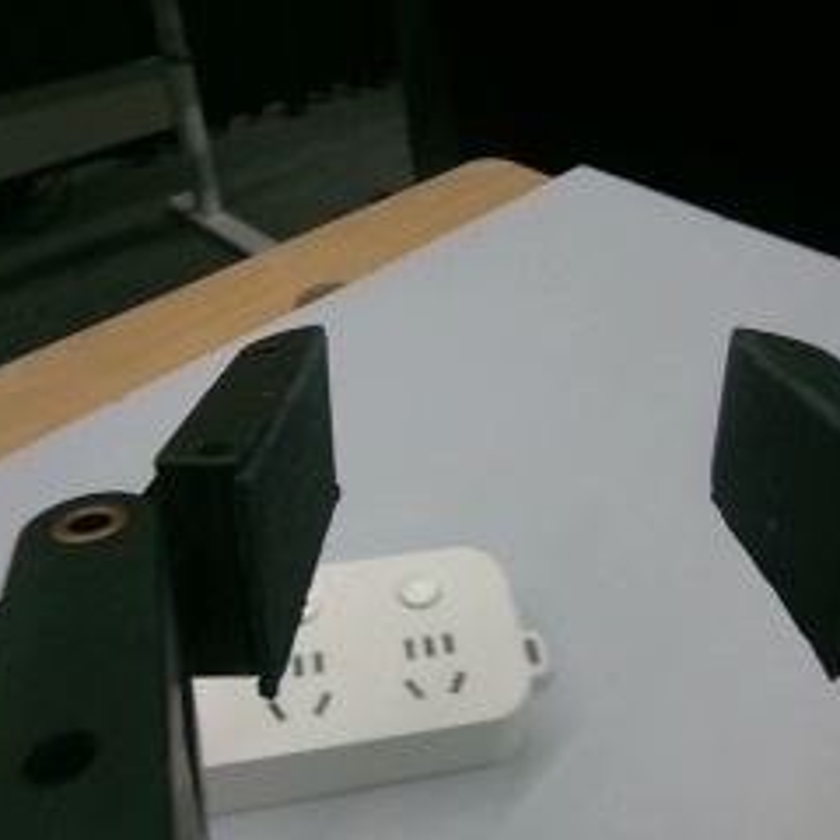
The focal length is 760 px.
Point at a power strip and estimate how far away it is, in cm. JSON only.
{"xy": [418, 666], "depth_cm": 24.4}
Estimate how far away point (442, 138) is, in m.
1.46
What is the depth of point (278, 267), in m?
0.52
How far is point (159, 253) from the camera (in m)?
1.88
